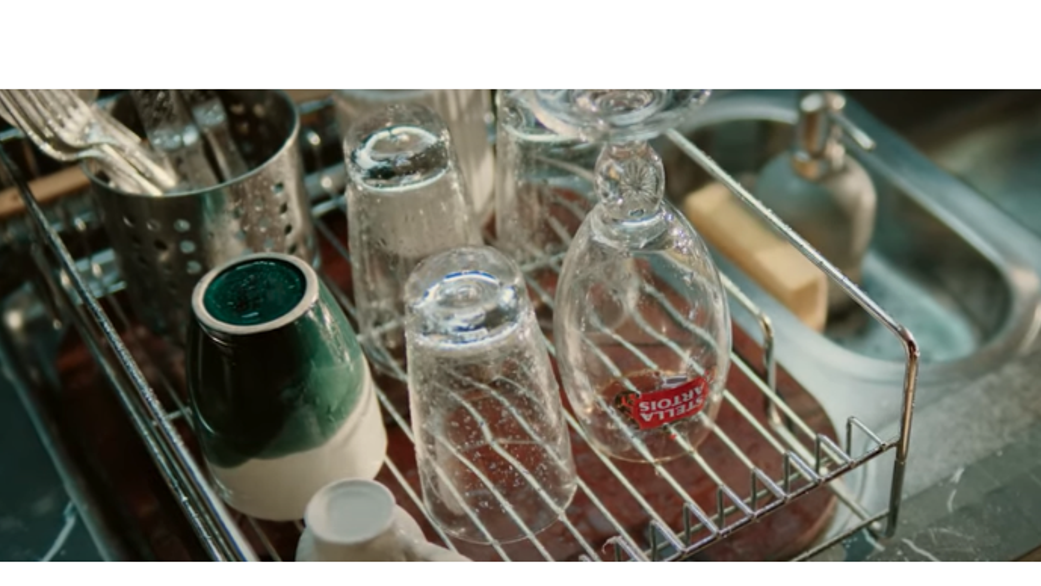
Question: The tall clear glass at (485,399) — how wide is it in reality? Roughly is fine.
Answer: 6 centimeters

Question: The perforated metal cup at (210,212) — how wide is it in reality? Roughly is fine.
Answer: 11 centimeters

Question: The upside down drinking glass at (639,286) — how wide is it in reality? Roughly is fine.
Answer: 7 centimeters

